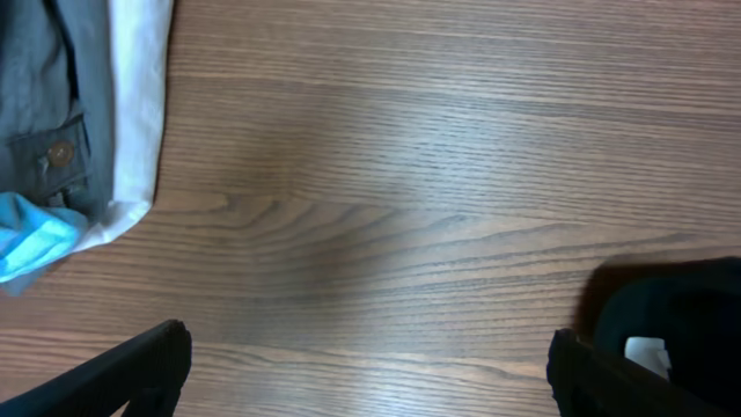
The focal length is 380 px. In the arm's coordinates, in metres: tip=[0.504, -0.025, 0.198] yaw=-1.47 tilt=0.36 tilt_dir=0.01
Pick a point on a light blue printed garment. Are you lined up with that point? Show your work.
Light blue printed garment: pixel (42, 232)
Spot straight below the gripper: (362, 226)
Offset right in the picture ≈ -0.164 m
Offset up in the picture ≈ 0.012 m
Picture right, in the arm's axes = (cos(yaw), sin(yaw)) = (cos(-1.47), sin(-1.47)) = (0.101, -0.995)
Picture up, in the arm's axes = (-sin(yaw), cos(yaw)) = (0.995, 0.101)
Move = offset right × picture right + offset up × picture up = -0.164 × (0.101, -0.995) + 0.012 × (0.995, 0.101) = (-0.005, 0.164) m
New position = tip + move = (0.504, -0.025) + (-0.005, 0.164) = (0.499, 0.139) m
Length of the move = √((-0.005)² + 0.164²) = 0.164 m
Lined up (within 0.02 m)? 0.164 ≥ 0.02, so no
